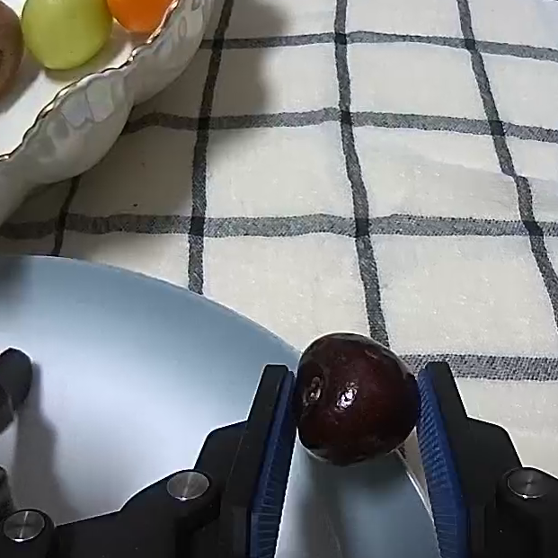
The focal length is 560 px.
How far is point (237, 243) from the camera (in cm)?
19.9
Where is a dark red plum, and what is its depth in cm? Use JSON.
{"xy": [358, 412], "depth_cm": 10.6}
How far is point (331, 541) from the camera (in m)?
0.14
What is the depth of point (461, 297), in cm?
18.3
